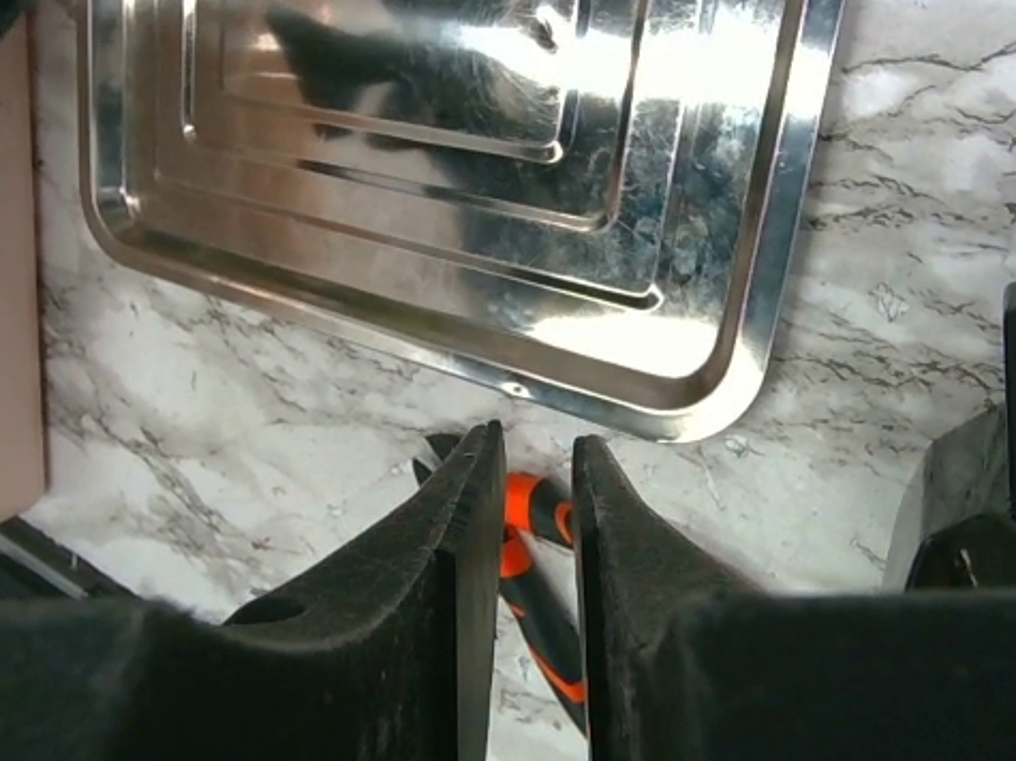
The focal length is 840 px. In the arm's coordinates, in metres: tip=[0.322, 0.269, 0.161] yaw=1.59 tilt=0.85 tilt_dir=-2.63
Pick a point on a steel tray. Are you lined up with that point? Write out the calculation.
Steel tray: at (488, 137)
Going straight down, the gripper lands at: (757, 347)
Error right in the image ~ -0.104 m
Error up in the image ~ 0.071 m
Image right, in the arm's axes = (cos(yaw), sin(yaw)) = (cos(1.59), sin(1.59)) = (-0.019, 1.000)
Image up, in the arm's axes = (-sin(yaw), cos(yaw)) = (-1.000, -0.019)
Move = error right * image right + error up * image up = -0.104 * (-0.019, 1.000) + 0.071 * (-1.000, -0.019) = (-0.069, -0.105) m
Goal = tip + move = (0.322, 0.269) + (-0.069, -0.105) = (0.253, 0.164) m
Length of the move = sqrt((-0.069)**2 + (-0.105)**2) = 0.126 m
Lined up (within 0.02 m)? 0.126 >= 0.02, so no
